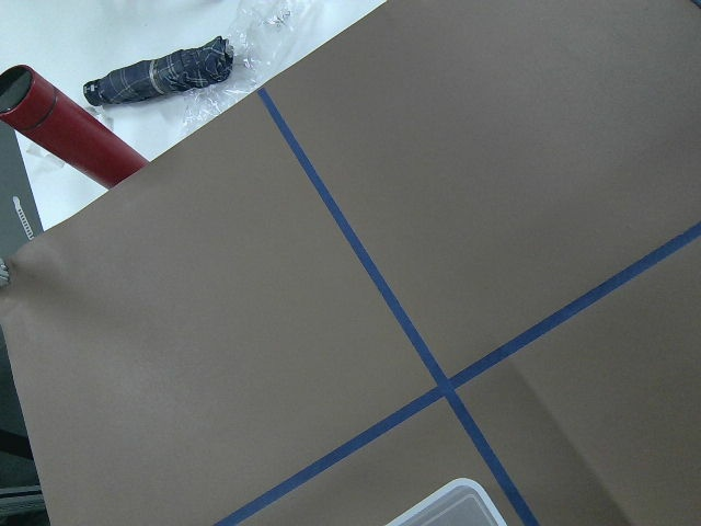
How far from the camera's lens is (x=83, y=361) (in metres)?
0.543

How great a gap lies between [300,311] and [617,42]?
0.402m

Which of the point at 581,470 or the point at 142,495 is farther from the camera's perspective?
the point at 142,495

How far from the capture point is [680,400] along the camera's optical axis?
38.5 cm

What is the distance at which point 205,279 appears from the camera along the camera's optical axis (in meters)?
0.533

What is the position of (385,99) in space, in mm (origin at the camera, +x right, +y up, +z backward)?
(36, 178, -542)

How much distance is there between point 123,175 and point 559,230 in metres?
0.517

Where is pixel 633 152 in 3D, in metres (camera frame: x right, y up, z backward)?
(0.252, 0.101, -0.453)

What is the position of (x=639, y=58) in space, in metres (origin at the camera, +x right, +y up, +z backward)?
(0.272, 0.196, -0.479)

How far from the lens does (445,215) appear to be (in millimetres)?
484

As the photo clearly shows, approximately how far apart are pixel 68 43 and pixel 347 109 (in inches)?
24.55

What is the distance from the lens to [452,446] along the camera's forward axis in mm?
418

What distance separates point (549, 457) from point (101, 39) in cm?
90.8

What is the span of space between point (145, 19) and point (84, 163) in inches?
14.66

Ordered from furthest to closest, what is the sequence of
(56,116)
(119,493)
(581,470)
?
1. (56,116)
2. (119,493)
3. (581,470)

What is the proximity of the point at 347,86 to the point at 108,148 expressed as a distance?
11.83 inches

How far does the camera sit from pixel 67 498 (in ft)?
1.631

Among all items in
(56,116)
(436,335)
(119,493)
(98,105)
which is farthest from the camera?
(98,105)

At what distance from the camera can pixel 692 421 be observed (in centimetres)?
37.8

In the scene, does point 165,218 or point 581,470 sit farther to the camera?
point 165,218

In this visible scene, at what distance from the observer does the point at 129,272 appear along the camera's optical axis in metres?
0.563

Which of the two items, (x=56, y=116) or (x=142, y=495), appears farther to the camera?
(x=56, y=116)

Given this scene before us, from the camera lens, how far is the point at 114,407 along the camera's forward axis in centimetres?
51.5
